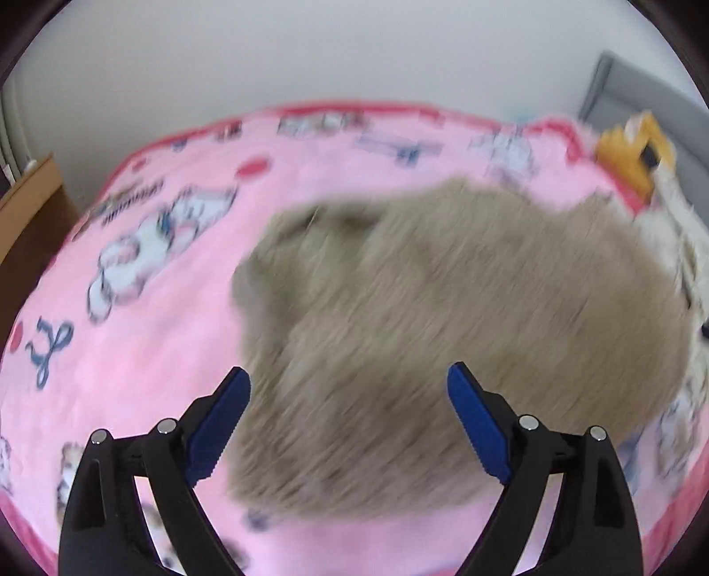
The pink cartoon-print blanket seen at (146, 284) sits 31.5cm from the camera.
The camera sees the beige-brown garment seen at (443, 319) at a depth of 16.5cm.
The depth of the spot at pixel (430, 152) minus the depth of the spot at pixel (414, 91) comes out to -26.1cm.
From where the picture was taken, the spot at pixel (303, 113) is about 68.8cm away.
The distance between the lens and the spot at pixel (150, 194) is 46.1cm.
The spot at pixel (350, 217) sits 23.0cm from the camera.
